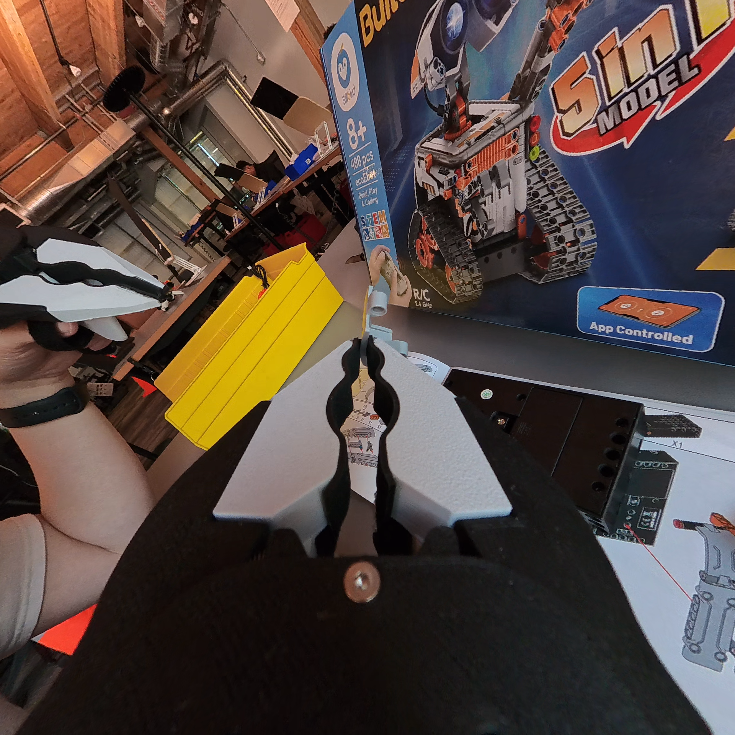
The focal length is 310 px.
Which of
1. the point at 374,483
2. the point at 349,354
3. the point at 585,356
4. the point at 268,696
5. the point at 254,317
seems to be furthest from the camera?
the point at 254,317

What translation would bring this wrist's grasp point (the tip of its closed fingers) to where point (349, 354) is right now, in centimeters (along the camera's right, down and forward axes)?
(-0.5, 0.8, -3.3)

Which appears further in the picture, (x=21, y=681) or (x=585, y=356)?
(x=21, y=681)

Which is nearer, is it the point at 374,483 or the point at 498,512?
the point at 498,512

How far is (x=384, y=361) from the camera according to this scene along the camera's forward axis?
0.374 feet

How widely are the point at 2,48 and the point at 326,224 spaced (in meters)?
3.70

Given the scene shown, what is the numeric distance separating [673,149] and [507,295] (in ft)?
0.31

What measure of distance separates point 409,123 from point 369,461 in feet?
0.80

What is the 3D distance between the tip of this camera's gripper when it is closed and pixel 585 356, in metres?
0.14

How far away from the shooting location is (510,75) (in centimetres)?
14.8

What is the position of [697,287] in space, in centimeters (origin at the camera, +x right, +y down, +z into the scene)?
(13.2, -3.2, 12.3)

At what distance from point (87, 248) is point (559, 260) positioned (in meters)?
0.32

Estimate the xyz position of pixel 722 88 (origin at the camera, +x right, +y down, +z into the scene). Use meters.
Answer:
(0.114, -0.090, 0.100)

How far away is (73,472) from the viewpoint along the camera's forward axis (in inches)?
12.25

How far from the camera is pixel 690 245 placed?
0.393ft

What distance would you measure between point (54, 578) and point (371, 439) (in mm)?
348

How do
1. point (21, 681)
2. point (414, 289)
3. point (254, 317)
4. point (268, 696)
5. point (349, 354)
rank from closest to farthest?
point (268, 696), point (349, 354), point (414, 289), point (254, 317), point (21, 681)

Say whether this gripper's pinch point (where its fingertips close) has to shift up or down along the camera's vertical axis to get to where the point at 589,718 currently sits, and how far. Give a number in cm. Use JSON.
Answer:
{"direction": "down", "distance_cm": 5.6}

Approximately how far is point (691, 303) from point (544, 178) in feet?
0.28

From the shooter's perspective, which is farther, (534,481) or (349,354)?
(349,354)

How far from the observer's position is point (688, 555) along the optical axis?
0.397 ft

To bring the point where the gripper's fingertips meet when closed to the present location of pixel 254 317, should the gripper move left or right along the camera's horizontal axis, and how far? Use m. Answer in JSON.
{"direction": "left", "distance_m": 0.143}

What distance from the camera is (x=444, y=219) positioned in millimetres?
219

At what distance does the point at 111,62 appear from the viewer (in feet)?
14.80

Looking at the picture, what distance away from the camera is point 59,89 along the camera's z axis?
4.53 metres

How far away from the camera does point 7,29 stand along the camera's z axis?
2892mm

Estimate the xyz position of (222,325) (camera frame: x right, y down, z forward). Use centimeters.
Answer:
(-26.3, -7.7, 55.8)
